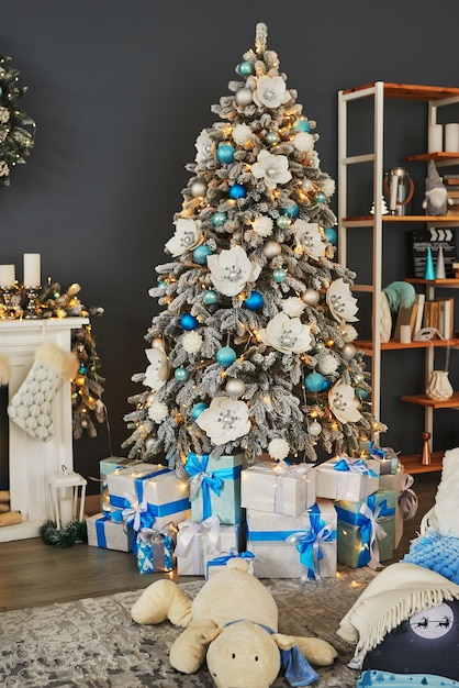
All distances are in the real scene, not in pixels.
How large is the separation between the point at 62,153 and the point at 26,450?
4.59 feet

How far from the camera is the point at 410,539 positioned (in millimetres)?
4137

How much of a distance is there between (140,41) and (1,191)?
40.1 inches

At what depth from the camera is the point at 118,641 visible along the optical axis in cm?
305

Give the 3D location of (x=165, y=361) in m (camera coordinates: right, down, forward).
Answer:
(-0.27, 0.07, 3.96)

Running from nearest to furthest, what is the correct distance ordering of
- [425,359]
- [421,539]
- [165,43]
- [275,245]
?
1. [421,539]
2. [275,245]
3. [165,43]
4. [425,359]

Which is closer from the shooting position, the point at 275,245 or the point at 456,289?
the point at 275,245

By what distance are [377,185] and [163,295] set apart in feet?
4.83

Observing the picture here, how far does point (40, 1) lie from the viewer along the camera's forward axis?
170 inches

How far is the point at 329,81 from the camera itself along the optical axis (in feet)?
16.6

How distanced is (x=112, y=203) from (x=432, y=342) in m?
1.90

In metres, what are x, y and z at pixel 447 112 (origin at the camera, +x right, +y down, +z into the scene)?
(1.27, -1.34, 5.45)

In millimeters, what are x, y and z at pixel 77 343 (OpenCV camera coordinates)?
(-697, -3, 4305)

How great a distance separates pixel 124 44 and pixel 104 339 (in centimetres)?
143

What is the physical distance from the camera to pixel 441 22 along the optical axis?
5402mm

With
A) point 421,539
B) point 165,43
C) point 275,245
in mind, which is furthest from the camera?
point 165,43

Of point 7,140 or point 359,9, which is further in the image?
point 359,9

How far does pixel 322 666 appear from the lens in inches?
113

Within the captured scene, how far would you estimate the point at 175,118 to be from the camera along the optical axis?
4668 mm

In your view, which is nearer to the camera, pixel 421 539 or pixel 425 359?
pixel 421 539

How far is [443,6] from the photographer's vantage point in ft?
17.7

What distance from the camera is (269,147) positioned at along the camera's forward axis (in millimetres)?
3883

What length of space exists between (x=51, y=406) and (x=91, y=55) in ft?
5.52
